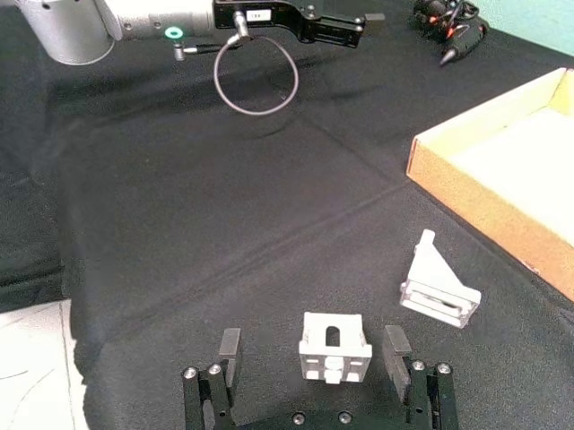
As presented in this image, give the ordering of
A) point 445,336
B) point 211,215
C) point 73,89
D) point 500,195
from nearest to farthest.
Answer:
1. point 445,336
2. point 500,195
3. point 211,215
4. point 73,89

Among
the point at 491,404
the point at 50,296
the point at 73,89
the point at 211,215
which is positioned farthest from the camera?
the point at 50,296

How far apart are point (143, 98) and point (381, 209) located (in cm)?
31.0

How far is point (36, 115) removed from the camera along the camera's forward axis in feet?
2.594

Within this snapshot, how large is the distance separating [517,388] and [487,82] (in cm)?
35.0

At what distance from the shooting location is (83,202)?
309mm

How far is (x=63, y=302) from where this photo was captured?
1.058 meters

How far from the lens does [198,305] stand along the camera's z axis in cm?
23.6

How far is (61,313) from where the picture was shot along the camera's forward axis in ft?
3.395

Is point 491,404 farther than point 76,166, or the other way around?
point 76,166

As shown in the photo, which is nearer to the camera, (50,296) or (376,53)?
(376,53)

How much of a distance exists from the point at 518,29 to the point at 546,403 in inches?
32.26

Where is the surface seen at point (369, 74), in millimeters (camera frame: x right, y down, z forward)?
(102, -175, 435)

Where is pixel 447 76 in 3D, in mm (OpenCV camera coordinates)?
(195, -169, 425)

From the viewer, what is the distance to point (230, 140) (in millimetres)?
357

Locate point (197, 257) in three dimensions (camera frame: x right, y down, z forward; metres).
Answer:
(-0.066, 0.031, 0.263)

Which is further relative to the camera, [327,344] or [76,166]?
[76,166]

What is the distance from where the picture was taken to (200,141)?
0.358 meters

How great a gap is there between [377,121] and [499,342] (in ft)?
0.783

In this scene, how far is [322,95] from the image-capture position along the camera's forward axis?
407 mm

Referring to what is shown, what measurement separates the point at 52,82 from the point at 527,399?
1.893ft

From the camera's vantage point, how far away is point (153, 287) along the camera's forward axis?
0.813ft

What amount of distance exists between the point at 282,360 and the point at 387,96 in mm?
315
